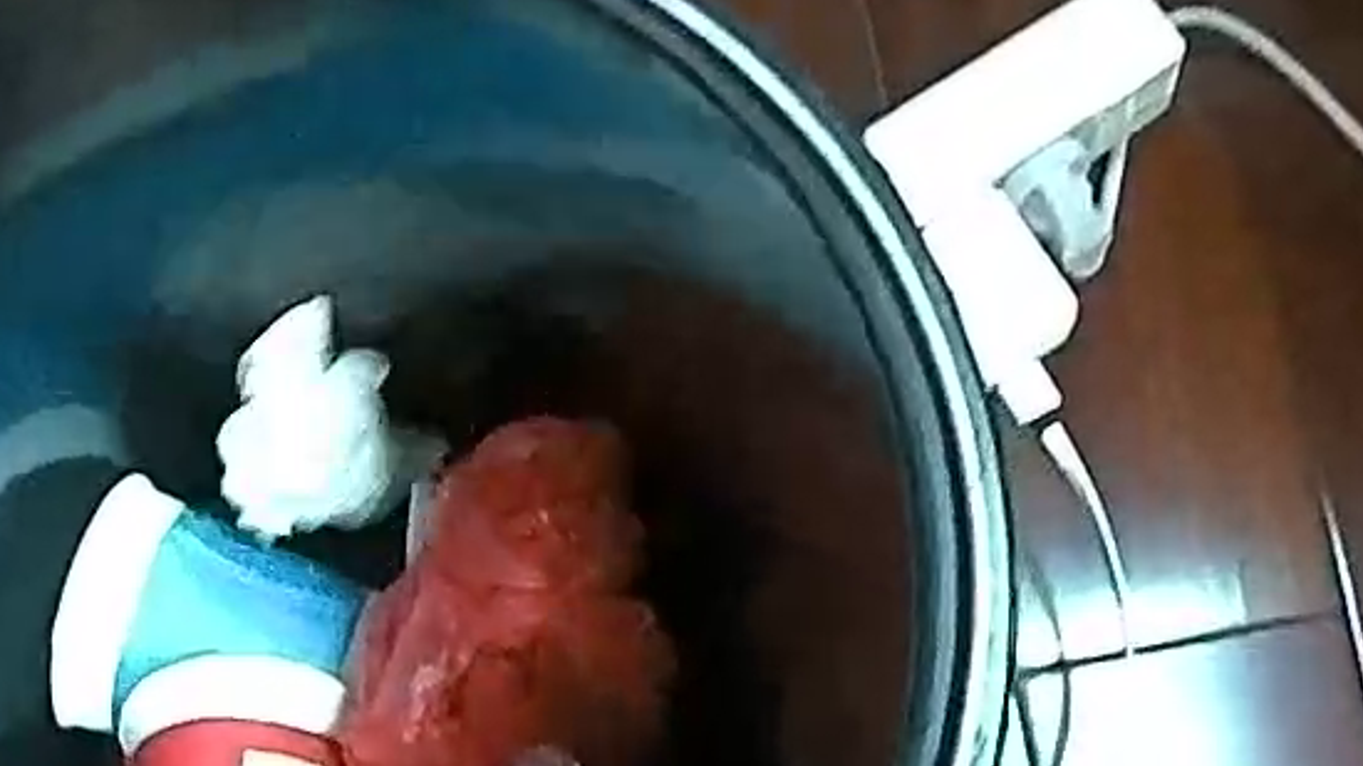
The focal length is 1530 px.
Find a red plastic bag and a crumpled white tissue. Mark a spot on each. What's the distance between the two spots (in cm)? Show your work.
Red plastic bag: at (519, 625), depth ≈ 36.3 cm
Crumpled white tissue: at (311, 430), depth ≈ 37.9 cm
Offset in the image plane ≈ 7.3 cm
Depth offset = 37.9 - 36.3 = 1.6 cm
Total distance = √(offset in the image plane² + depth offset²) = √(7.3² + 1.6²) = 7.5 cm
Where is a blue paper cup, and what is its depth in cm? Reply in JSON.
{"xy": [197, 598], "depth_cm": 38.3}
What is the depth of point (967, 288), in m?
0.43
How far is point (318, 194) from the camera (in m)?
0.33
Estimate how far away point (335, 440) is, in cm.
38.4
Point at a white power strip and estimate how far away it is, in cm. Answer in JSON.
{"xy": [1027, 142], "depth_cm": 43.6}
